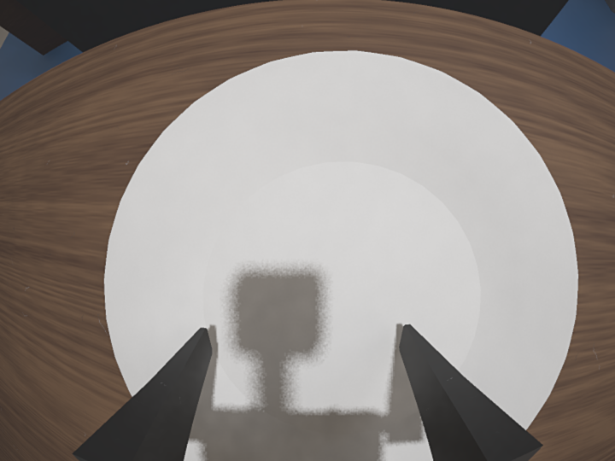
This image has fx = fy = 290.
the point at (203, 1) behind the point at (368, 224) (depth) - 0.308 m.
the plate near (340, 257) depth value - 0.119 m.
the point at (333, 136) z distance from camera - 0.120 m.
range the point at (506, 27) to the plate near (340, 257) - 0.187 m.
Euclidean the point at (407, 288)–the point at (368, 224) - 0.032 m.
